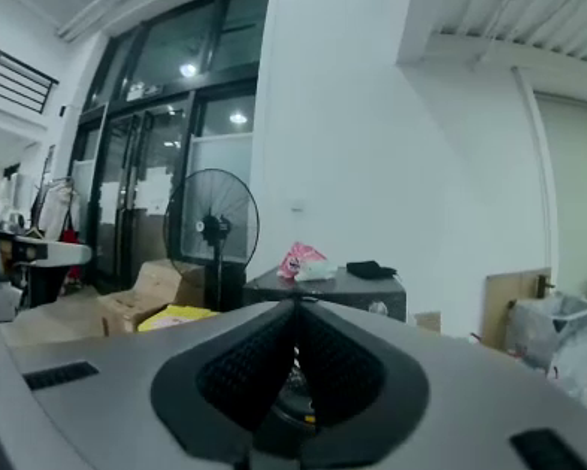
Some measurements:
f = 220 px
> How far from the camera would you say point (306, 141) is, in metres?
1.59
> From where this photo was taken, how far away is point (221, 149), in metres?
2.15
> For this image, determine the depth of point (401, 60). Measure in metres.
1.34
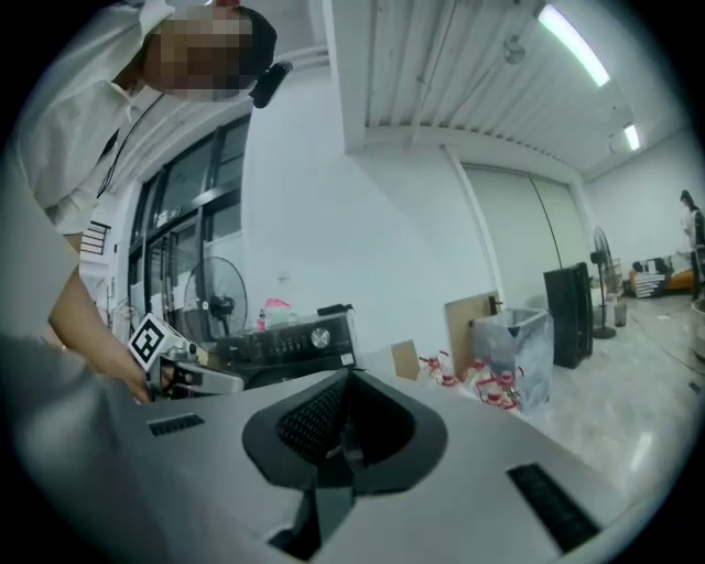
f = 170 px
> How far from the camera would you say point (262, 205) is, in metres?
1.46
> From where this photo was taken, how far away is point (433, 143), in metres?
1.50
> For this image, determine the depth of point (325, 170). Measure in metres.
1.48
